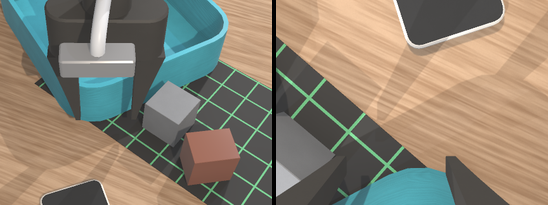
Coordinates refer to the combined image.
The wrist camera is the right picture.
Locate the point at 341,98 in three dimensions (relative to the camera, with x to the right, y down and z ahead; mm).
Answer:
(-55, -3, 183)

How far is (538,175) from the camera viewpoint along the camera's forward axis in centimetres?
19.1

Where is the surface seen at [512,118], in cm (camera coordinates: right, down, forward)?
(7.9, 1.3, 18.6)

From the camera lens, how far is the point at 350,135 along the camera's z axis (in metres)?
0.186

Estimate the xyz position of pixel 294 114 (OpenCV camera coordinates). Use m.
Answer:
(-0.092, 0.009, 0.184)

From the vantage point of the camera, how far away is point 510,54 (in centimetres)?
18.0

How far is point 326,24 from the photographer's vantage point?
0.581ft

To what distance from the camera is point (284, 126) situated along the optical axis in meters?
0.166

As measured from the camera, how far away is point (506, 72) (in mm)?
182

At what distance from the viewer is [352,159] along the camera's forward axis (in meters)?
0.188

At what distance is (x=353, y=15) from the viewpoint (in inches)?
6.94

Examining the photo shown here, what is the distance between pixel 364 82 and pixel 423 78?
0.046m

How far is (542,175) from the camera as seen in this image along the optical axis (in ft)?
0.626
